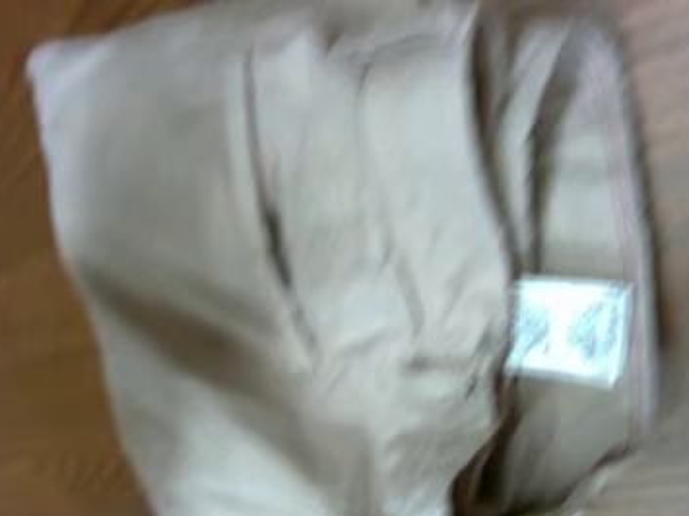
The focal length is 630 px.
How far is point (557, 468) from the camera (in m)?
0.271
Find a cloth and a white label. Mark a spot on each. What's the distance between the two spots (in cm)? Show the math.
Cloth: pixel (332, 161), depth ≈ 26.1 cm
White label: pixel (571, 311), depth ≈ 23.7 cm
Offset in the image plane ≈ 11.1 cm
Depth offset = 26.1 - 23.7 = 2.4 cm
Total distance = √(offset in the image plane² + depth offset²) = √(11.1² + 2.4²) = 11.4 cm
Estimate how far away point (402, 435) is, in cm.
28.6
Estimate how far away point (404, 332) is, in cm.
27.0
